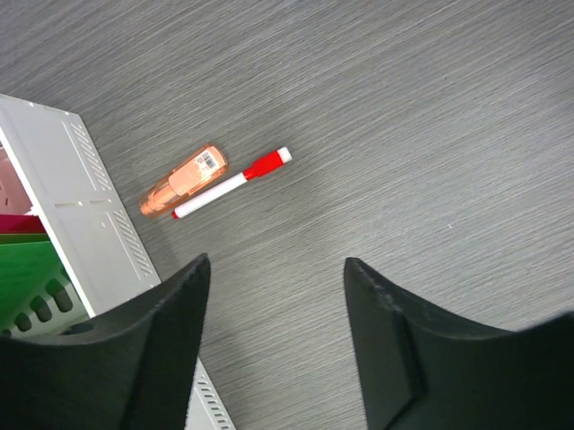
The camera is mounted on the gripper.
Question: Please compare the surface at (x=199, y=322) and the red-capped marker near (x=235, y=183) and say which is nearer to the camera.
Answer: Comparing the surface at (x=199, y=322) with the red-capped marker near (x=235, y=183), the nearer to the camera is the surface at (x=199, y=322).

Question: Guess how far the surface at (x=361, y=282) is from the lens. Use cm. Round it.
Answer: Measured from the camera, the surface at (x=361, y=282) is 11cm away.

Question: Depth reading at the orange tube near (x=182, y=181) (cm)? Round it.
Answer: Measured from the camera, the orange tube near (x=182, y=181) is 29cm away.

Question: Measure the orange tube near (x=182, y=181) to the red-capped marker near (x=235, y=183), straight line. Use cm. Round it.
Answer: The straight-line distance between the orange tube near (x=182, y=181) and the red-capped marker near (x=235, y=183) is 4cm.

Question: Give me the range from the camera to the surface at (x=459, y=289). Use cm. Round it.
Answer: The distance between the lens and the surface at (x=459, y=289) is 29cm.

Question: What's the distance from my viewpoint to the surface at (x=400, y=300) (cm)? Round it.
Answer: Looking through the camera, the surface at (x=400, y=300) is about 9cm away.

